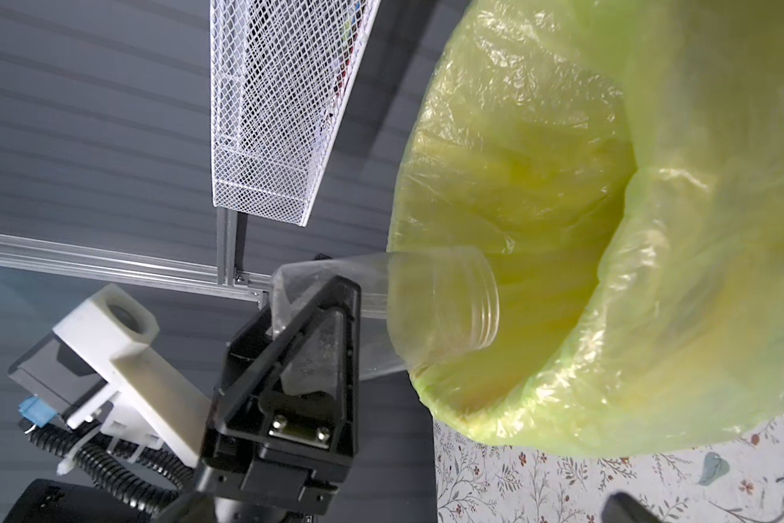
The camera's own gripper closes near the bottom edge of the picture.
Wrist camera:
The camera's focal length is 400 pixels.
From the hand's current position, the bag at pixel (684, 108) is to the right.
In the pointing direction, the distance still to close between the jaws and the bag at pixel (684, 108) is sixty-nine millimetres.
